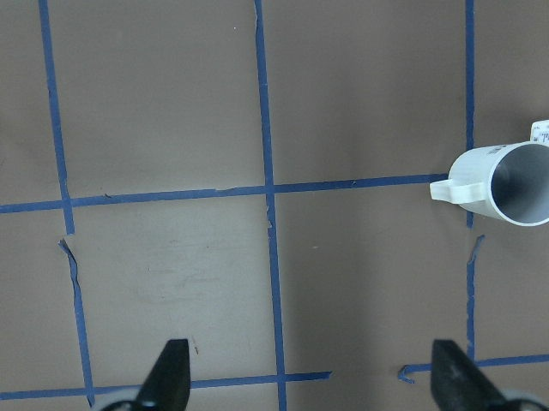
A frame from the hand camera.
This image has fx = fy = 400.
Q1. I'd like the distance from the camera to the spot at pixel column 225, row 243.
A1. 48.0 cm

Q2. How far apart are the spot at pixel column 43, row 266 and the spot at pixel column 361, row 199 in real space, point to point?
A2. 39.2 cm

Q3. Report the depth value at the spot at pixel column 292, row 81.
A3. 46.0 cm

Q4. How far back from the lens is the spot at pixel column 43, row 266?
A4. 47.9 cm

